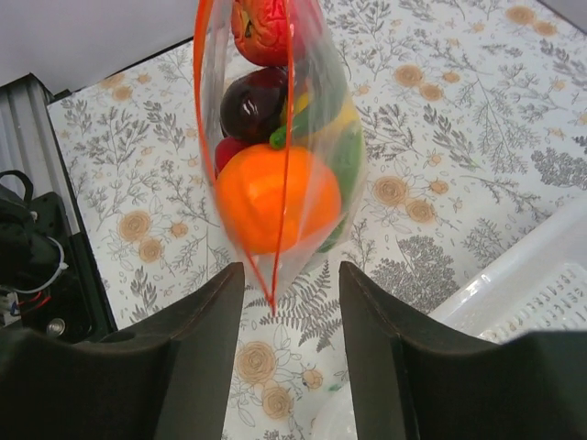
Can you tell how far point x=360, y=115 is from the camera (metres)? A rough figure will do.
It's about 0.46 metres away.
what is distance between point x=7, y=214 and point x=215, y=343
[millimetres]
Close to 310 millimetres.
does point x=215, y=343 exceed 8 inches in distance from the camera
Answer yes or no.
No.
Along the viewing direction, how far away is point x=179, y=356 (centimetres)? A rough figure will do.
I'd estimate 7 centimetres.
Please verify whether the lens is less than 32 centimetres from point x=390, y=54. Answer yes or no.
No.
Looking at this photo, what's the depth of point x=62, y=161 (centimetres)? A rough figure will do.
48 centimetres, roughly.
